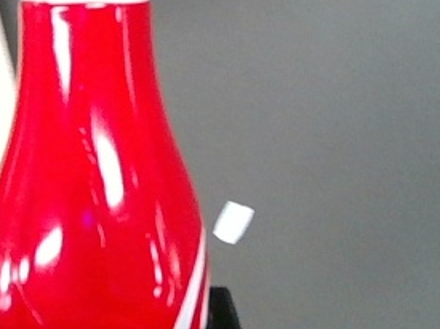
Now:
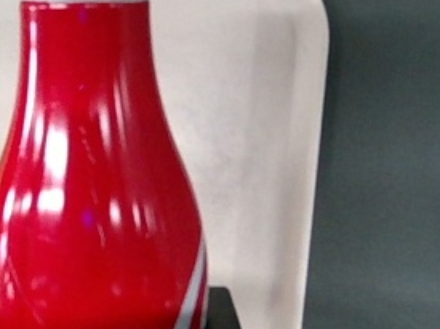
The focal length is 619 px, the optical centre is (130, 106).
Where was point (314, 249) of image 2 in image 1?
[3, 36]
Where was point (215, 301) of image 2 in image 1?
on the gripper
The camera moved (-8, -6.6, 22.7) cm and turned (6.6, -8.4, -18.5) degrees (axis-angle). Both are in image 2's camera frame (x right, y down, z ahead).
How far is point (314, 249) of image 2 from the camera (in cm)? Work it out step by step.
Same point in image 1: (3, 36)
Lens distortion: small
Corrected for the turn = (3, 36) rotated by (-6.6, 8.4, 18.5) degrees = (111, 86)
Disparity in x = 111 - 314 = -203 px
Pixels from centre = 111 - 130 = -19 px
Depth = (focal length * move right - pixels from centre * move ahead) / disparity = (619 * (-8) - (-19) * 22.7) / (-203) = (-4952 - (-431.3)) / (-203) = -4520.7 / (-203) = 22.3 cm
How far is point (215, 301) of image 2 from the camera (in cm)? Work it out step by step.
Same point in image 1: it moves with the camera, so can't triangulate
Depth by eye: about 13.8 cm
